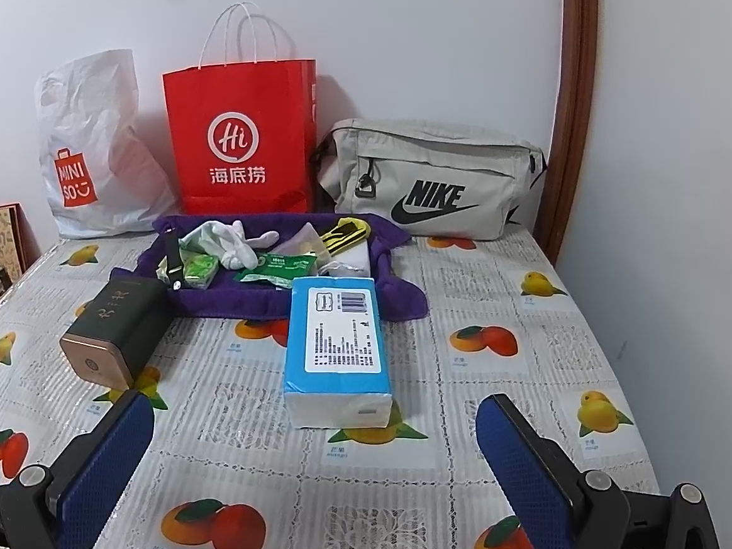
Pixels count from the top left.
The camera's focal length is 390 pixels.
### In a frame centered on the white glove with image x pointing right, is the x coordinate of the blue tissue pack negative or positive?
Positive

### Sweeping a vertical line from the image's left edge toward its right, would it reach the blue tissue pack before the white glove?
No

### Does `assert z(the green sachet located at (x=277, y=269)) >= z(the blue tissue pack)` pass, with z the distance along the camera's optical axis?
Yes

### Does reaching the green sachet located at (x=277, y=269) with the camera take a longer move than reaching the blue tissue pack?
Yes

